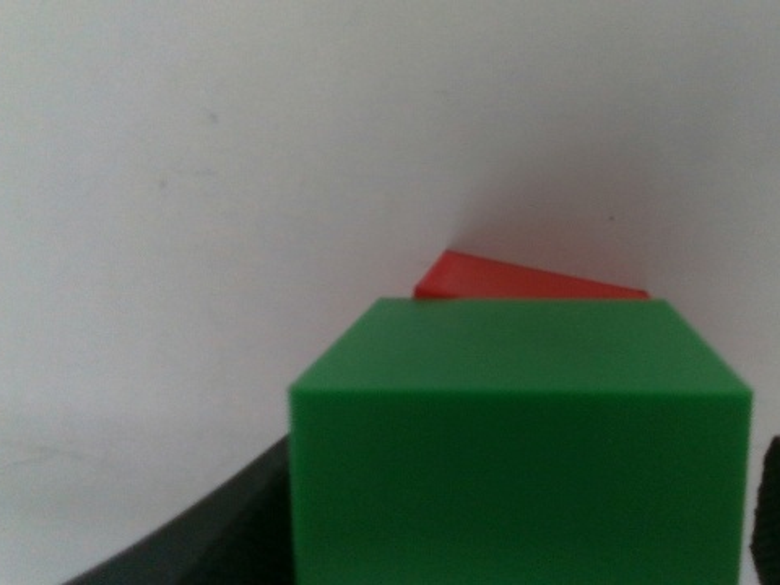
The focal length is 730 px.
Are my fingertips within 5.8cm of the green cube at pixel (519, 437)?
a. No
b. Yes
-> b
